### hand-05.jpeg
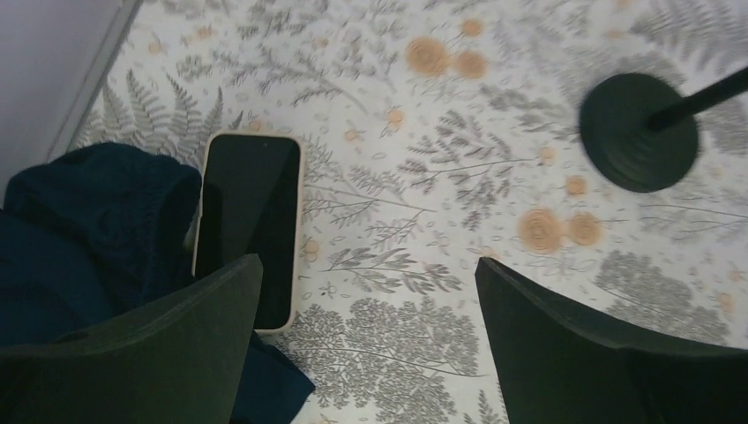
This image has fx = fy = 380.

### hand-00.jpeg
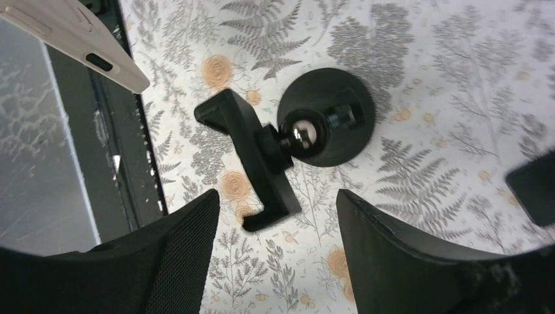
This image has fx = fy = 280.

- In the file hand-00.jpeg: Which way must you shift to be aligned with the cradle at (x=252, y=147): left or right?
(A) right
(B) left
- B
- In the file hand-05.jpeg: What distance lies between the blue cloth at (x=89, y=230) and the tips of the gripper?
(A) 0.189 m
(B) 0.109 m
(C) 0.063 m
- A
